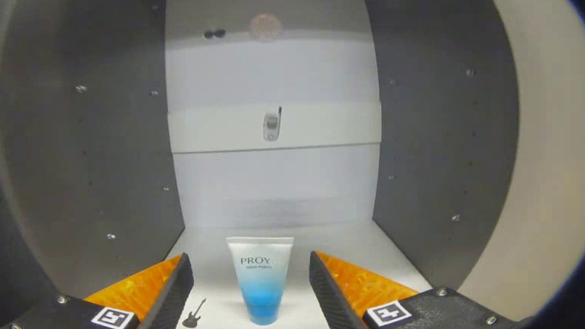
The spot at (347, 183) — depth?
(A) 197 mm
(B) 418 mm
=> B
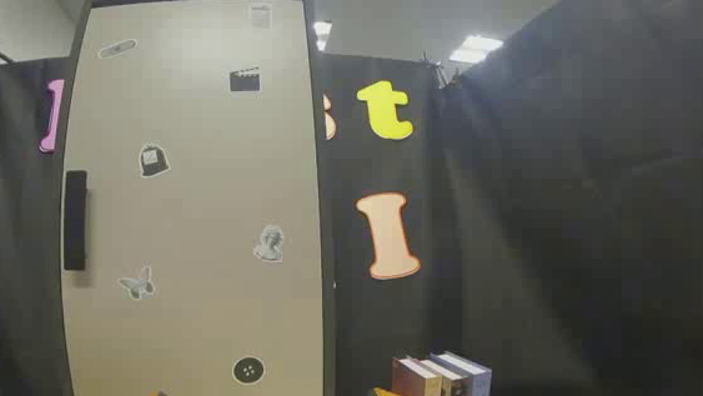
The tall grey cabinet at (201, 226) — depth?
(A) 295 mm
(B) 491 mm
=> B
